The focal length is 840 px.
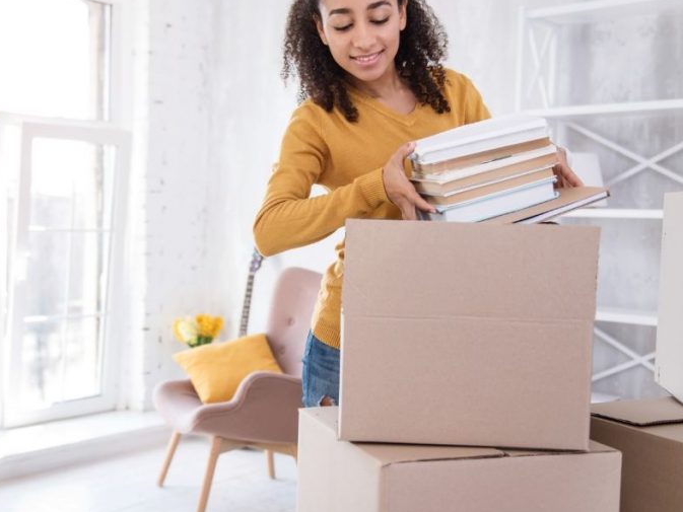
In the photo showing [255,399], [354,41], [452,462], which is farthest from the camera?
[255,399]

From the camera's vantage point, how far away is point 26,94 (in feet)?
12.9

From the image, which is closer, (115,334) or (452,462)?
(452,462)

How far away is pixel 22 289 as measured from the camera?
389cm

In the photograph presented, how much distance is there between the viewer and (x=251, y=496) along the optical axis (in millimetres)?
3456

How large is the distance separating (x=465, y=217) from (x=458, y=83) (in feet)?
1.68

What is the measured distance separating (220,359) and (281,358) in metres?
0.30

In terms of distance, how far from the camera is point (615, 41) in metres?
3.11

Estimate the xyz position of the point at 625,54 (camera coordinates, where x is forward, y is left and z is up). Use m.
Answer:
(3.09, -1.01, 0.72)

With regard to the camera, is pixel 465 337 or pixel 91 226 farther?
pixel 91 226

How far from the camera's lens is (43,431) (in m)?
3.89

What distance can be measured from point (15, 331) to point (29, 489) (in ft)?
2.61

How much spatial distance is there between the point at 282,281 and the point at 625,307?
4.75 feet

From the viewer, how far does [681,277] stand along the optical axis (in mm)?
1314

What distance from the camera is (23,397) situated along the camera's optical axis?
3974 mm

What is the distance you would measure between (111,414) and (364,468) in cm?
351

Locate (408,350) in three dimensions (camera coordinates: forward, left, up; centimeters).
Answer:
(108, -8, -12)

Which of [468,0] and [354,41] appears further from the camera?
[468,0]

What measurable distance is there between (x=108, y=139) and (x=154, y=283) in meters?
0.78

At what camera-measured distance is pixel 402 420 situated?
3.54ft

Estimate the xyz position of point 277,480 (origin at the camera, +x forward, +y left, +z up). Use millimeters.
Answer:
(3671, 281, -983)

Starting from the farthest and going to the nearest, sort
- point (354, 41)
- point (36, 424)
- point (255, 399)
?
1. point (36, 424)
2. point (255, 399)
3. point (354, 41)

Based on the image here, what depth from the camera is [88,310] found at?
167 inches
